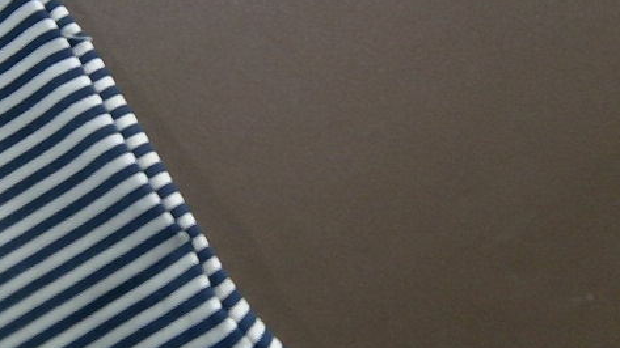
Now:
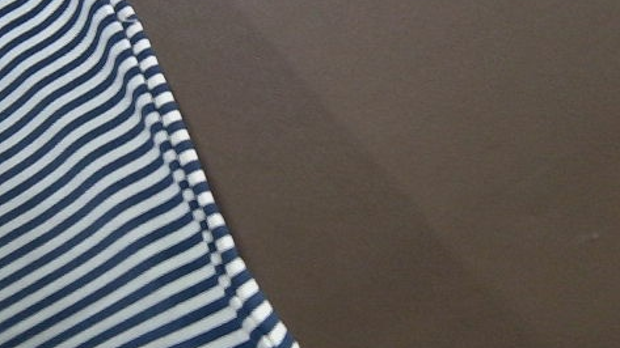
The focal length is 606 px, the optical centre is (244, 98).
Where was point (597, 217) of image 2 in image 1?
[591, 276]
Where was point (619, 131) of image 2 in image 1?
[614, 172]
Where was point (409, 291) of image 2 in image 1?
out of view
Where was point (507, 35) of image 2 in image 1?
[482, 58]
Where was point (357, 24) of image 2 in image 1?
[306, 42]
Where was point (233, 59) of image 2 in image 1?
[159, 83]
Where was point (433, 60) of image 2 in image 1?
[395, 86]
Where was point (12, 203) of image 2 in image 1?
out of view
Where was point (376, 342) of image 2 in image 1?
out of view
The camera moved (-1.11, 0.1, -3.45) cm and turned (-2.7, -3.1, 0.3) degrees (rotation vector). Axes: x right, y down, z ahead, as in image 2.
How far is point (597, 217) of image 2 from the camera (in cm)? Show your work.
Match in image 1: (591, 276)
Lens distortion: small
With the camera's turn undone = (591, 276) rotated by (2.7, 3.1, -0.3) degrees = (632, 249)
Shift in x = 632 - 597 = 35 px
Pixels from centre = 632 - 244 = 388 px
Depth = (focal length × move right - pixels from centre × move ahead) / shift = (606 × (-1.11) - 388 × (-3.45)) / 35 = (-672.66 - (-1338.6)) / 35 = 665.94 / 35 = 19.0 cm
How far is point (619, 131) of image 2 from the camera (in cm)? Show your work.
Match in image 1: (614, 172)
Lens distortion: small
With the camera's turn undone = (614, 172) rotated by (2.7, 3.1, -0.3) degrees = (659, 143)
Shift in x = 659 - 619 = 40 px
Pixels from centre = 659 - 244 = 415 px
Depth = (focal length × move right - pixels from centre × move ahead) / shift = (606 × (-1.11) - 415 × (-3.45)) / 40 = (-672.66 - (-1431.75)) / 40 = 759.09 / 40 = 19.0 cm
